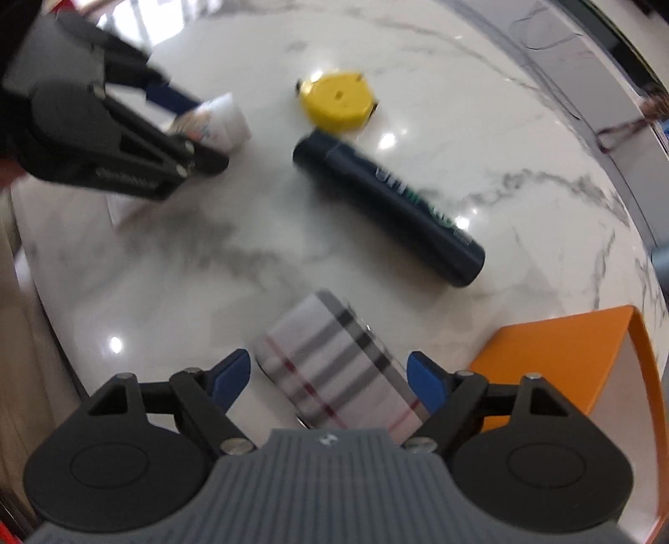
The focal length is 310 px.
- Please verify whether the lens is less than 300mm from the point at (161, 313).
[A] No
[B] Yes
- B
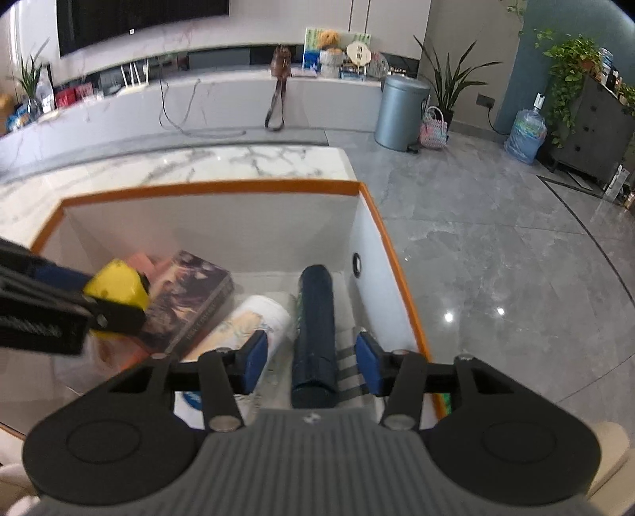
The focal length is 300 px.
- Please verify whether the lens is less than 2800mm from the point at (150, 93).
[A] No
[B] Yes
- B
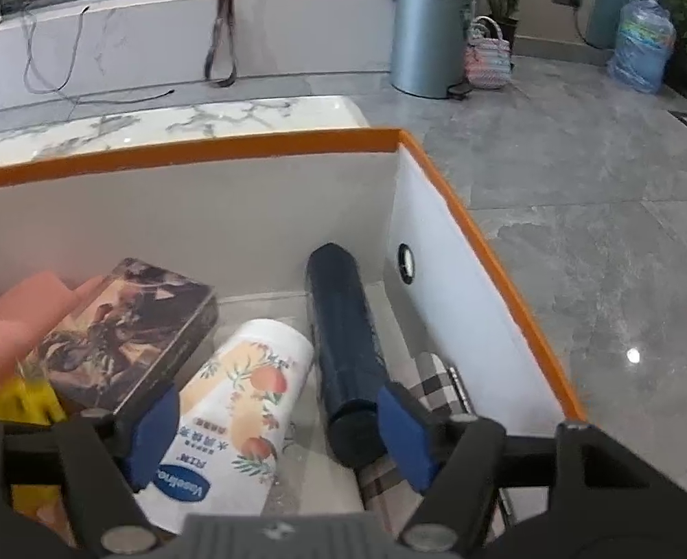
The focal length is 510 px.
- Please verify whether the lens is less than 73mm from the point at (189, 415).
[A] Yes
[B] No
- B
